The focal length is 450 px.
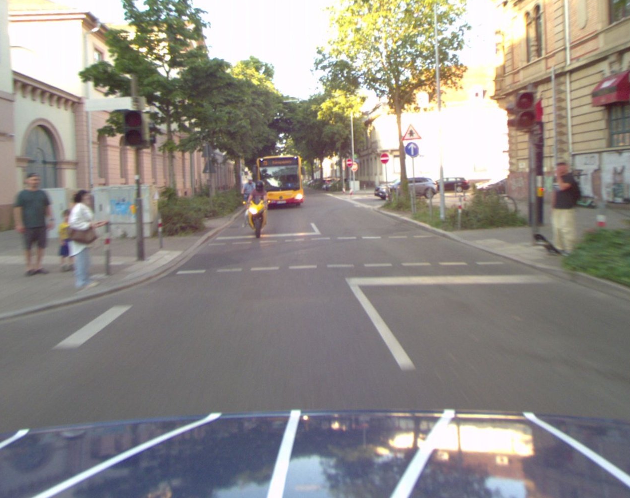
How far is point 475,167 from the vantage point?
46.4 meters

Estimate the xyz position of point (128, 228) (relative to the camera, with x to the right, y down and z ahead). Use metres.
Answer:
(-5.32, -0.62, 12.71)

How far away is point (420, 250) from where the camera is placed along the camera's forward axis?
10.9 metres

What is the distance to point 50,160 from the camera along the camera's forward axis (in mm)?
18379

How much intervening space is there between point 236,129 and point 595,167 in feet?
51.0

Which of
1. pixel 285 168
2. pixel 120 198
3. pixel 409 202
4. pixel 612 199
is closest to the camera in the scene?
pixel 120 198

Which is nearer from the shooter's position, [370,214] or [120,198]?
[120,198]

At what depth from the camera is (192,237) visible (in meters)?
13.8

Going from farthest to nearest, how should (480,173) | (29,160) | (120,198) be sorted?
1. (480,173)
2. (29,160)
3. (120,198)

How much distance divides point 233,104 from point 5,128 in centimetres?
1096

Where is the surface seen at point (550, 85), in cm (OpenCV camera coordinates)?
(935, -654, 1776)

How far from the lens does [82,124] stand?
2000 centimetres

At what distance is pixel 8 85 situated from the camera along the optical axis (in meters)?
14.3

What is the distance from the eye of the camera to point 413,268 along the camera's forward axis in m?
8.84

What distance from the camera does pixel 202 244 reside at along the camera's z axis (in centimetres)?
1272

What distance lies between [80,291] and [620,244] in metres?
8.18

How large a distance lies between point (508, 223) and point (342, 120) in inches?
1503

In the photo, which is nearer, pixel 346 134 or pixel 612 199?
pixel 612 199

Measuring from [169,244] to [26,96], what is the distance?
936cm

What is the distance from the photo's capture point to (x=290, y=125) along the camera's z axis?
1954 inches

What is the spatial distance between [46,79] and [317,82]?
12.9 m

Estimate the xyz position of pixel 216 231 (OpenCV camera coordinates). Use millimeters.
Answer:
(-3516, -672, 16005)
